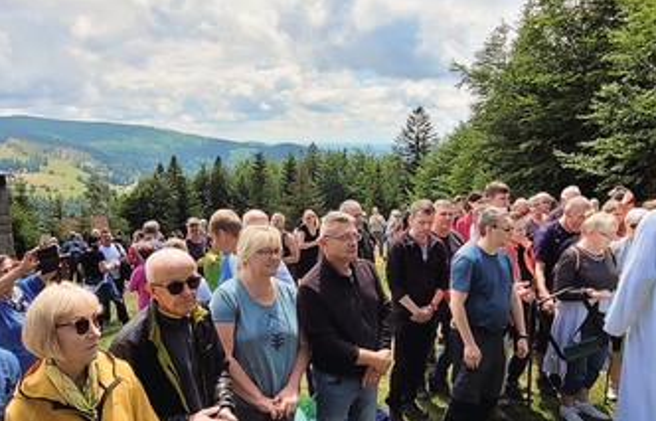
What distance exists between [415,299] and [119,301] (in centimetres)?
823

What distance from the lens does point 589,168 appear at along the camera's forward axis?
671 inches

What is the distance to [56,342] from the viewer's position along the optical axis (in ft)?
6.98

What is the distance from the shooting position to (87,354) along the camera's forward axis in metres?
2.19

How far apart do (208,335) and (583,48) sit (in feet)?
71.6

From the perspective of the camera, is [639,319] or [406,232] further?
[406,232]

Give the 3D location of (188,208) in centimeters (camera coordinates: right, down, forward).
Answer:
(-1769, -10, 6502)

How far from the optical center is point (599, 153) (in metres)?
17.3

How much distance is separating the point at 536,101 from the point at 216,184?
57.8 meters

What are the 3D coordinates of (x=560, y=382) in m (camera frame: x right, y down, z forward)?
(2.65, 1.97, 5.73)

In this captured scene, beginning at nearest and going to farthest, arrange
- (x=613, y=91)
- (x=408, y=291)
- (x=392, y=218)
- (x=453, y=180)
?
(x=408, y=291)
(x=392, y=218)
(x=613, y=91)
(x=453, y=180)

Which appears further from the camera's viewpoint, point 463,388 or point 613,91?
point 613,91

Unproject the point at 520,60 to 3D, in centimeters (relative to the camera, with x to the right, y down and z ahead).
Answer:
(828, -638, 2211)

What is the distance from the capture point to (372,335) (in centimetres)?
361

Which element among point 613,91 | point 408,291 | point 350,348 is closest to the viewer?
point 350,348

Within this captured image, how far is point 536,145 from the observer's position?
2191cm

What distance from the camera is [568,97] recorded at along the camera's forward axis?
21.0m

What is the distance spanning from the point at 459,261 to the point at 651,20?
11822mm

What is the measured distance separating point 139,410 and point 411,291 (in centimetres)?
333

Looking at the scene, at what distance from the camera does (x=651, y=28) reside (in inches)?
508

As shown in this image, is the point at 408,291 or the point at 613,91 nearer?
the point at 408,291

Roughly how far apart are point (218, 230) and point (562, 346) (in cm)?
380

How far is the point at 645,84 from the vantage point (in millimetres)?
16663
